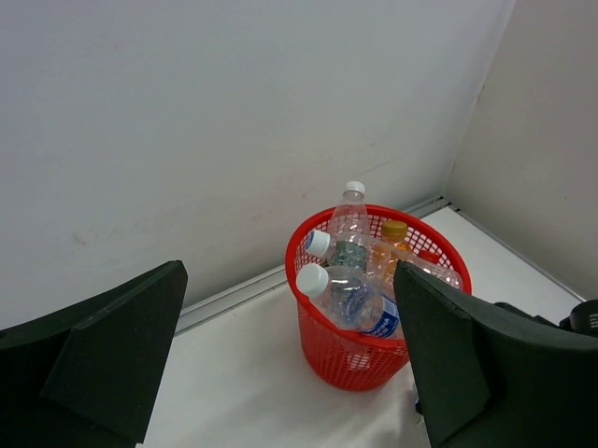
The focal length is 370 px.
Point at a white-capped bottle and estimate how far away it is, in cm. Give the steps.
Location: (337, 289)
Opposite edges: (334, 323), (369, 282)
Size in pixels = √((369 − 334)² + (323 − 282)²) = 54 px
True size ≈ 5.9 cm
Depth = focal length × true size ÷ size in pixels = 370 × 5.9 ÷ 54 = 40.4 cm
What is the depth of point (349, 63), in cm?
60.5
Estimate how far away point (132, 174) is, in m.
0.50
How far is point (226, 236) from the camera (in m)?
0.67
